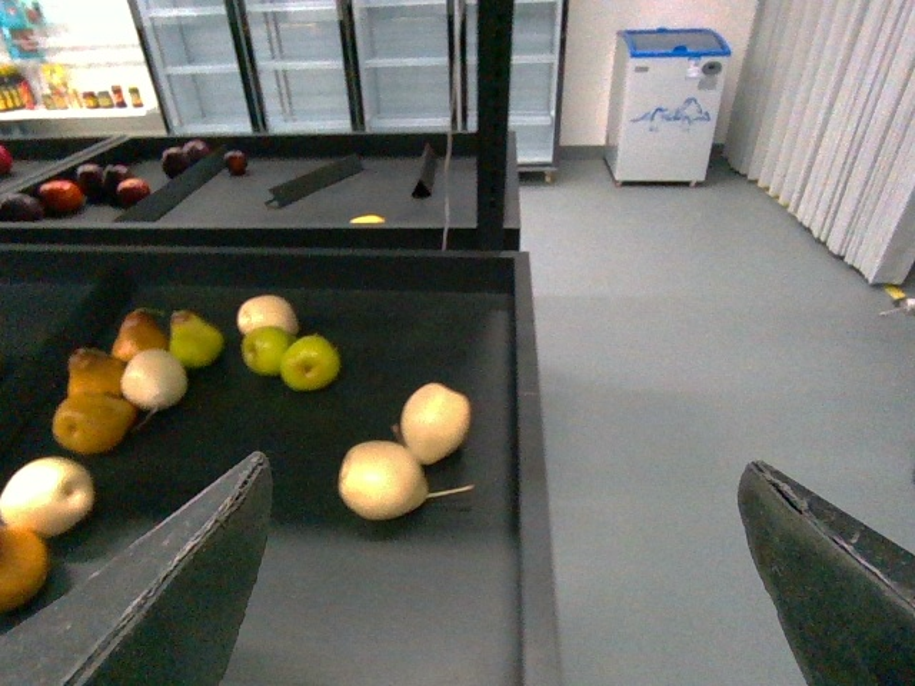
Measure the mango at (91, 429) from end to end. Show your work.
Physical size ≈ 7.8 cm
Edges: (86, 455), (99, 392)
Size in the image = sqrt((99 - 86)^2 + (455 - 392)^2) = 64 px
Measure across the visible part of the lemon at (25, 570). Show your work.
Physical size ≈ 7.2 cm
Edges: (25, 526), (25, 603)
Size in the image = 603 - 526 = 77 px
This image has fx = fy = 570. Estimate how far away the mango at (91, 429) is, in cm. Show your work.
Distance from the camera = focal length * physical size / size in the image = 570 * 7.8 / 64 = 69.5 cm
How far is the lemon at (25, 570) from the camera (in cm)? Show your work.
Distance from the camera = focal length * physical size / size in the image = 570 * 7.2 / 77 = 53.3 cm
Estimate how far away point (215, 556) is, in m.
0.079
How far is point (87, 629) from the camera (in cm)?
6.2
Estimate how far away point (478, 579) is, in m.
0.546
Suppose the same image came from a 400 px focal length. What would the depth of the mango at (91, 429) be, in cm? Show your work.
Distance from the camera = focal length * physical size / size in the image = 400 * 7.8 / 64 = 48.8 cm
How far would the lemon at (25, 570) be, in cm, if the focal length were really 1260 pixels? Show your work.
Distance from the camera = focal length * physical size / size in the image = 1260 * 7.2 / 77 = 117.8 cm
